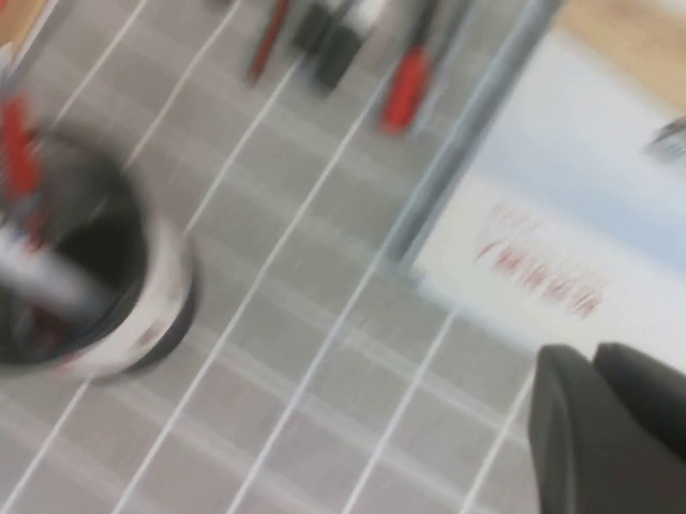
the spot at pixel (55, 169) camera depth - 271 millimeters.
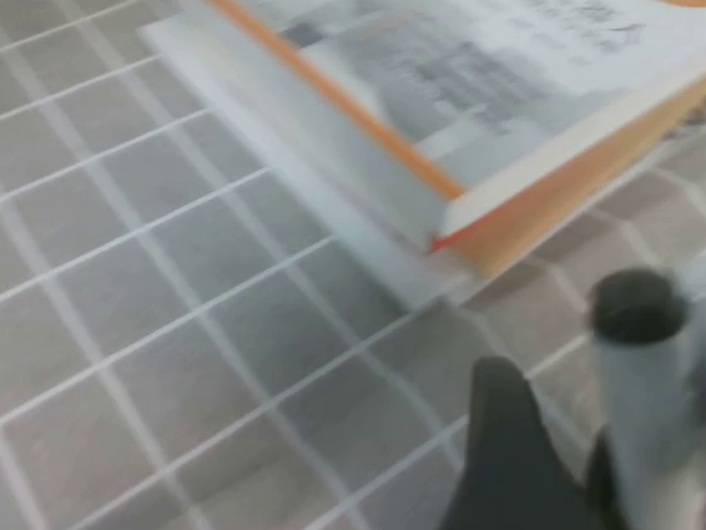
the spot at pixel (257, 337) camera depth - 276 millimeters.
